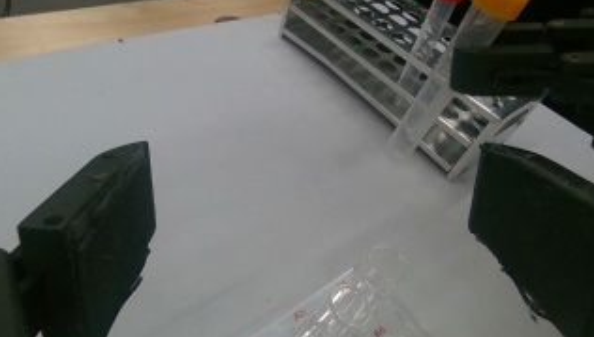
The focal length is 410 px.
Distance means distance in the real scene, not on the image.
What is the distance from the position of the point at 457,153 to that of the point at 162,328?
10.60 inches

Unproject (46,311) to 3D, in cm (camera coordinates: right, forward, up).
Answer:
(-4.2, 6.5, -2.4)

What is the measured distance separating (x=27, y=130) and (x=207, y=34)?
21.0 cm

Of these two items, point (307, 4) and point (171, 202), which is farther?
point (307, 4)

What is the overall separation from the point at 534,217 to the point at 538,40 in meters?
0.164

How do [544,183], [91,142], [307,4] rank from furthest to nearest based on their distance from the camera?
1. [307,4]
2. [91,142]
3. [544,183]

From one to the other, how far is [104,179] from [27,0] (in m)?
1.911

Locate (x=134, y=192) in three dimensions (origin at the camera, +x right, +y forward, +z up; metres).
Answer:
(-0.033, 0.082, -0.005)

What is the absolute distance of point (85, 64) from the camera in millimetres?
343

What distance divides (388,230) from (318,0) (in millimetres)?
262

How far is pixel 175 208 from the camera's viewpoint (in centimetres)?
27.1

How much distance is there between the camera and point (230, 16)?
50.2 centimetres

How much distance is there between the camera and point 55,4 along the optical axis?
5.144 feet

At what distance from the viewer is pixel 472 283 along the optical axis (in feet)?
0.963

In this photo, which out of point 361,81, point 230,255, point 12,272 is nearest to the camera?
point 12,272

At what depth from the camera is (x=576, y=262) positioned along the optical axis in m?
0.077

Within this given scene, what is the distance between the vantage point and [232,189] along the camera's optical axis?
0.294m

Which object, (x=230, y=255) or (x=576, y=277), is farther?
(x=230, y=255)

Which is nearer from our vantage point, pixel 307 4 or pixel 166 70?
pixel 166 70

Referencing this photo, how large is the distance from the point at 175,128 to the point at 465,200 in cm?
24.5

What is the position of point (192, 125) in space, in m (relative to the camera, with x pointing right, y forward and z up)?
(-0.085, 0.328, 0.035)

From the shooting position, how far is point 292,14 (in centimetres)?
43.5

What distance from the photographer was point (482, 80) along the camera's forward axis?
0.638ft
